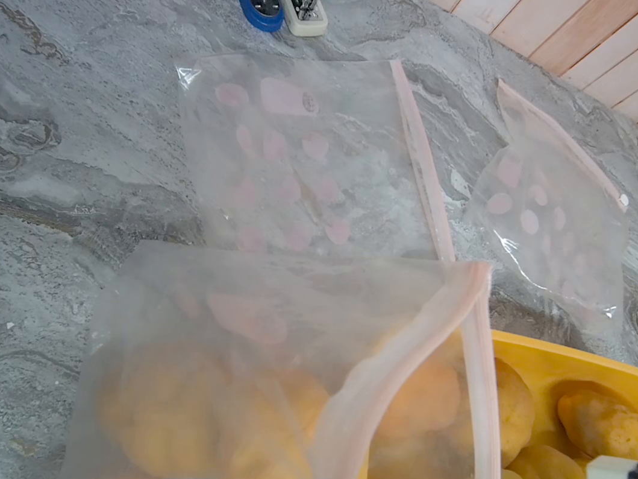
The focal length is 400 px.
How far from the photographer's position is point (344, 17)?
1.421 ft

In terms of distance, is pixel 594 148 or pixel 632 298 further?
pixel 594 148

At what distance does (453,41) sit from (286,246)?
33.4 centimetres

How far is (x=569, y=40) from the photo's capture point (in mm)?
531

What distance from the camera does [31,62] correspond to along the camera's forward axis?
0.298m

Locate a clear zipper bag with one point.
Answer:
(261, 319)

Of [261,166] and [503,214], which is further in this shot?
[503,214]

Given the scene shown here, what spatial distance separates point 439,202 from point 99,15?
31.8 centimetres

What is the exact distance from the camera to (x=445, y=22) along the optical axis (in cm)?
50.0

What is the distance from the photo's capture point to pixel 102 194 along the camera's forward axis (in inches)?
11.35

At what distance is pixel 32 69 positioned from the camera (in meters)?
0.297

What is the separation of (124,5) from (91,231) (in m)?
0.172

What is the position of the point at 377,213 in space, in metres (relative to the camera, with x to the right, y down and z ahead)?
(0.055, -0.021, 0.377)

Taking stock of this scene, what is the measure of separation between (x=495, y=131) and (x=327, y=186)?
24.7 cm

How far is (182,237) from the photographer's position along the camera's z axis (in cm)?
30.0

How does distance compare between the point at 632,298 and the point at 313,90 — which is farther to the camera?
the point at 632,298

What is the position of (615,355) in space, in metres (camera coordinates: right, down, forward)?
(0.362, 0.132, 0.461)

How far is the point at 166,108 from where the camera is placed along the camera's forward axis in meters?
0.326
